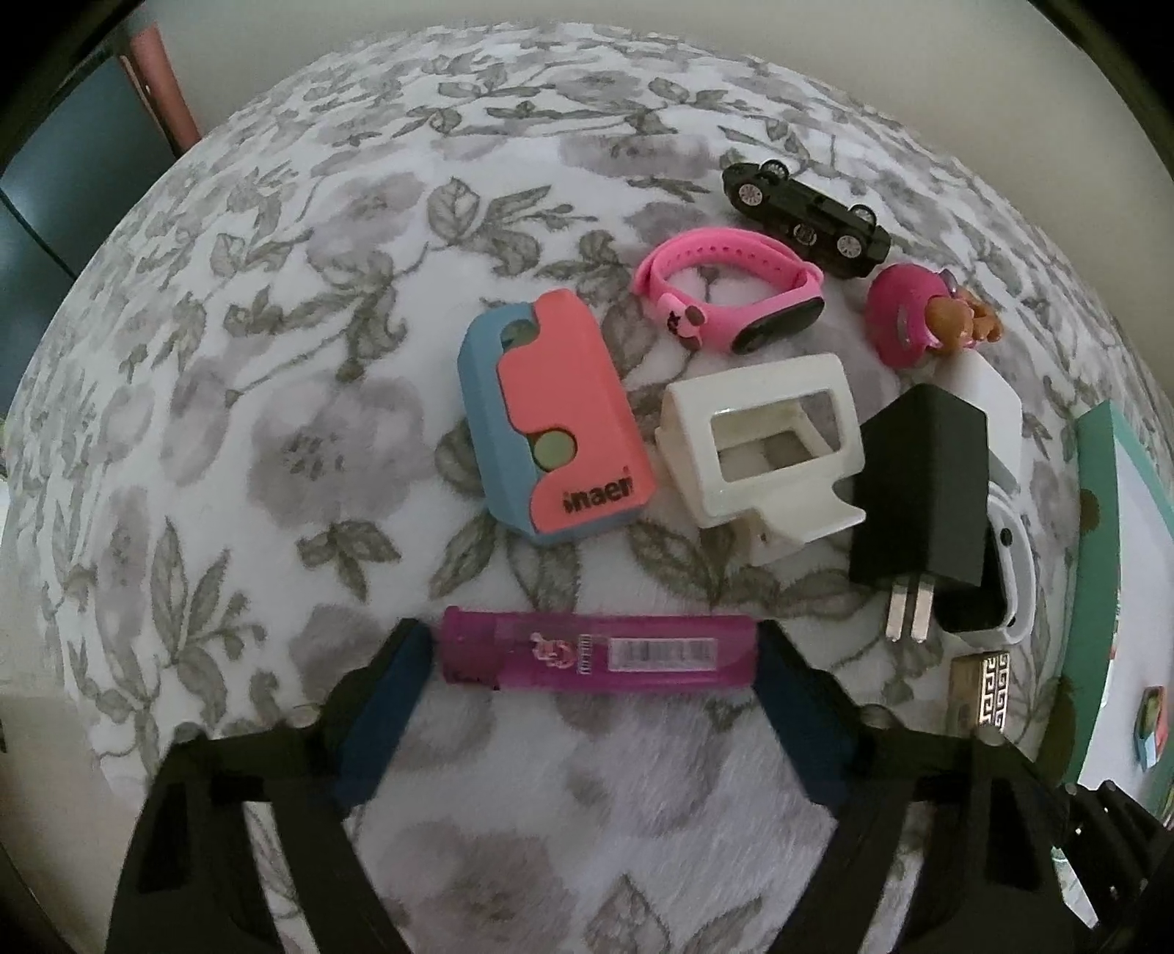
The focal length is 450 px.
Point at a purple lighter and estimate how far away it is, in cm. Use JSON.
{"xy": [599, 654], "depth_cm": 10.5}
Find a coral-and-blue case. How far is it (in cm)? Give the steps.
Position in the image: (558, 434)
Edge pixels: (472, 441), (626, 396)
Size in pixels = √((626 − 472)² + (441 − 396)²) = 160 px
True size ≈ 4.2 cm
Depth = focal length × true size ÷ size in pixels = 450 × 4.2 ÷ 160 = 11.8 cm
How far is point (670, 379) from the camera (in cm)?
13.8
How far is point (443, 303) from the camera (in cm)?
14.7
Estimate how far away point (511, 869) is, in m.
0.097
